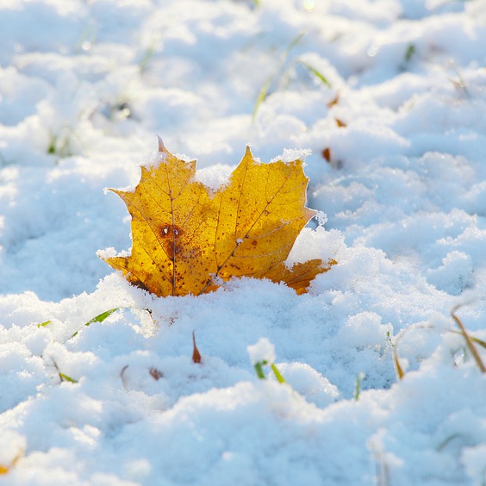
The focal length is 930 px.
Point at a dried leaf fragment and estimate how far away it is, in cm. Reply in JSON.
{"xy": [214, 227], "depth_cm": 41.7}
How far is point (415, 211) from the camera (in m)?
0.50
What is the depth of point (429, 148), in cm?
54.0
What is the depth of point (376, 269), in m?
0.44
